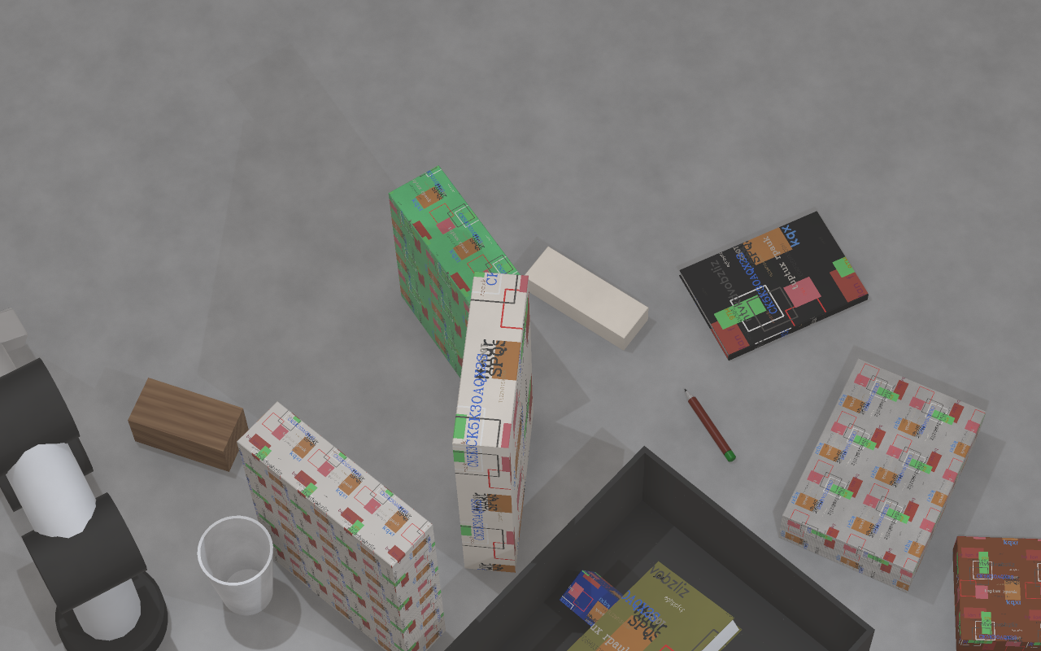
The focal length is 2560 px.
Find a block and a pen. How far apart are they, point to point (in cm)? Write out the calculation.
Block: at (586, 298), depth ≈ 279.9 cm
Pen: at (710, 427), depth ≈ 274.4 cm
Difference across the image ≈ 19.1 cm
Depth difference = 279.9 − 274.4 = 5.5 cm
Straight-line distance = √(difference across the image² + depth difference²) = √(19.1² + 5.5²) = 19.9 cm
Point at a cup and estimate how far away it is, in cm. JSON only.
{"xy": [238, 563], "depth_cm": 267.0}
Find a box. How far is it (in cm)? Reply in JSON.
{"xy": [494, 421], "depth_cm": 242.6}
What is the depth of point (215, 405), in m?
2.722
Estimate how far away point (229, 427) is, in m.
2.709
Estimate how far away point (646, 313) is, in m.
2.798
